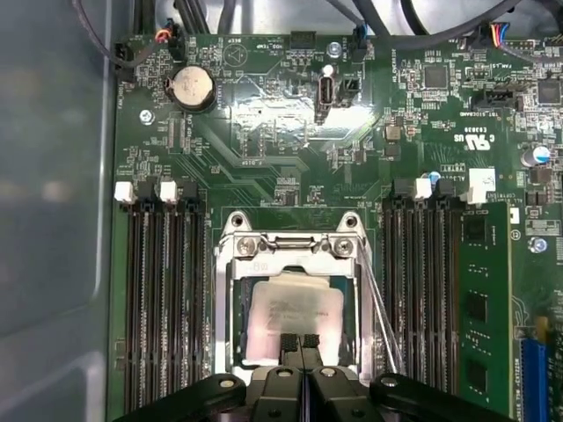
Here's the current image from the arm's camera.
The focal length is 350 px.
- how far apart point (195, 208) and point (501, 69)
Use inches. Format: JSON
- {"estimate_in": 6.7}
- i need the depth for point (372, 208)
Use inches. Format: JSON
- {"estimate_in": 6.8}
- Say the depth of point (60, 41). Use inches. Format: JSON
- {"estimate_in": 5.3}
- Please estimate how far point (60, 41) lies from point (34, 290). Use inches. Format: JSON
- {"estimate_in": 3.8}
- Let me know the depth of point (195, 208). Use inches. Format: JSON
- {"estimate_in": 6.4}
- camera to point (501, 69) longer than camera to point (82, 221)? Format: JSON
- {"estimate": true}
